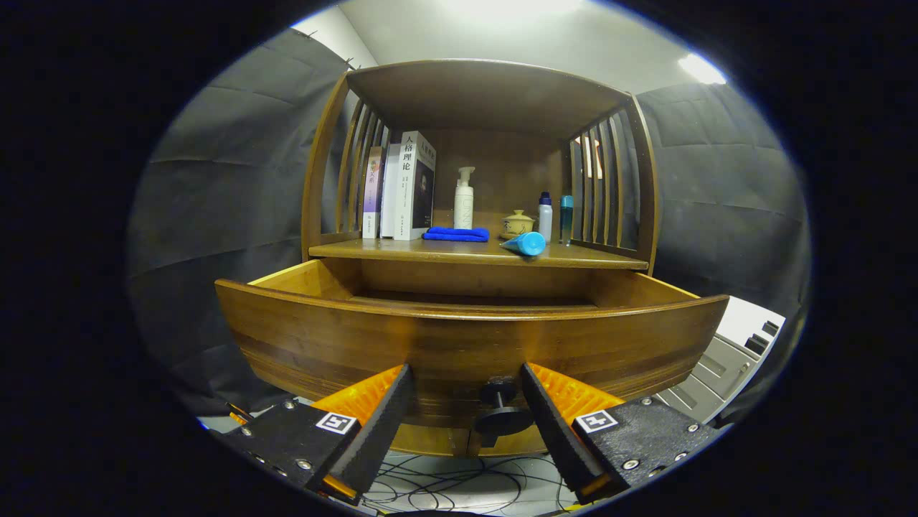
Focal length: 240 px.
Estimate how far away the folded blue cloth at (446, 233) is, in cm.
50.2
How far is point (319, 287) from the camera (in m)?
0.289
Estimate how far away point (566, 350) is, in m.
0.134
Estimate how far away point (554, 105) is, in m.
0.363
